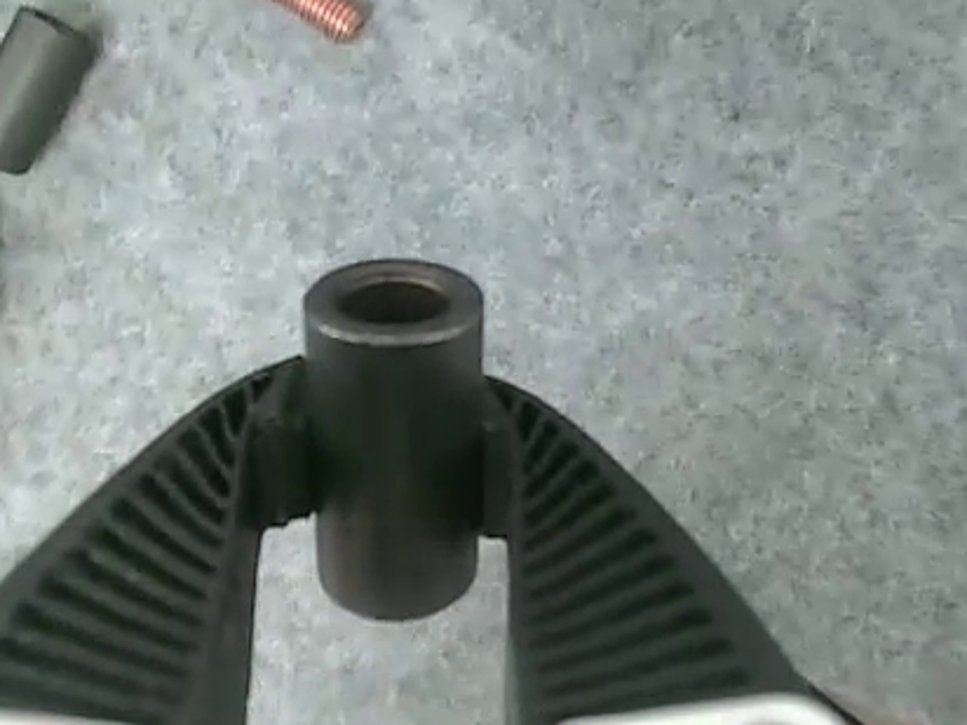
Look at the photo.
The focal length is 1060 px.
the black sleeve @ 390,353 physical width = 0.7 in.
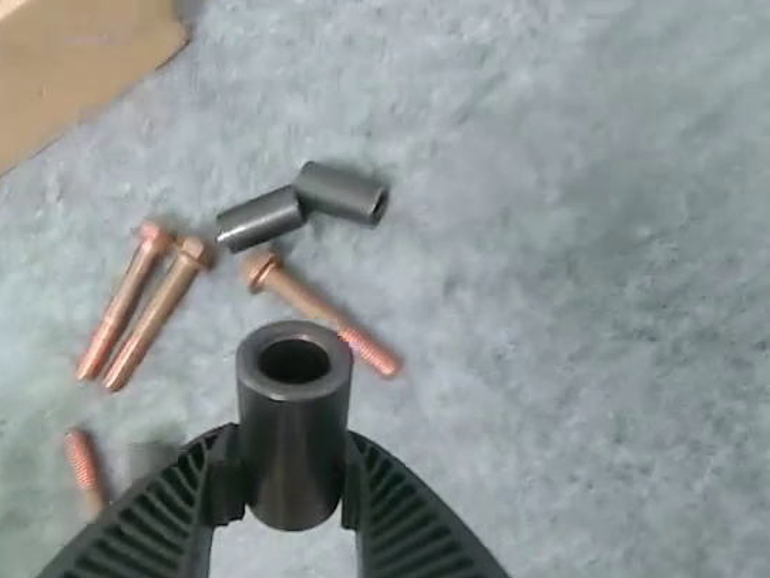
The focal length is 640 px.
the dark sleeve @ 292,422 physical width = 0.7 in.
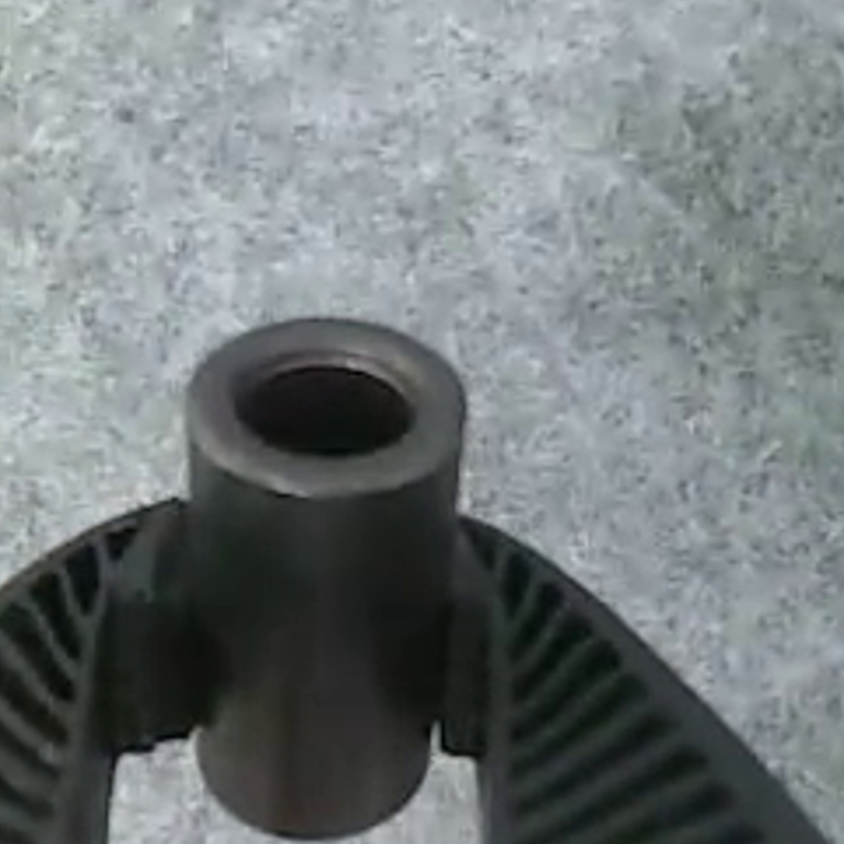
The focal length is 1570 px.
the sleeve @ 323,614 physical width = 0.8 in.
